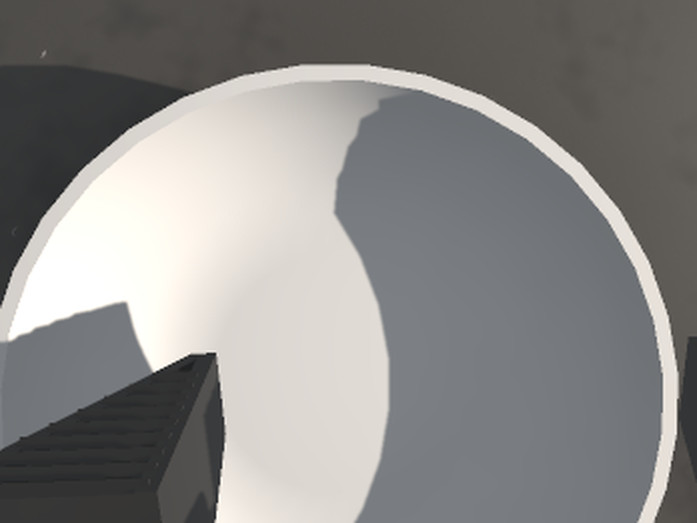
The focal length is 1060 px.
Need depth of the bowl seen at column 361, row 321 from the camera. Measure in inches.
9.2 inches
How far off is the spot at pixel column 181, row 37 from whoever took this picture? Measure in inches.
9.0 inches
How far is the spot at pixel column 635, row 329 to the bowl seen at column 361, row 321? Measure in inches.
2.3 inches
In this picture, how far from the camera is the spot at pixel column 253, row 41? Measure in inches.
9.0 inches
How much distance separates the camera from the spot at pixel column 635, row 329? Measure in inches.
8.3 inches
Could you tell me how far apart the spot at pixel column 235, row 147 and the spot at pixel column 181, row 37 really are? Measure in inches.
1.2 inches
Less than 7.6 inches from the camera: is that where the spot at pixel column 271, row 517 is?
nope
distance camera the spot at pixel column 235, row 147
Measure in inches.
8.5 inches
